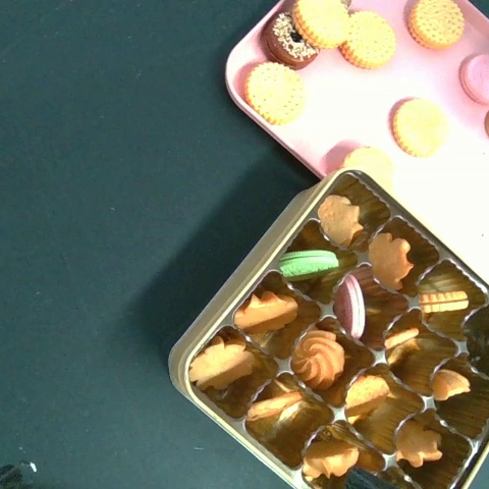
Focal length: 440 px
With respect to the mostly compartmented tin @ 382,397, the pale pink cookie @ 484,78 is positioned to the right in the frame.
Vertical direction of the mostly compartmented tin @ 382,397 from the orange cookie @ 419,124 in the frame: down
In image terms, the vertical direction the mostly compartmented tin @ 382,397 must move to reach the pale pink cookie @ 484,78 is up.
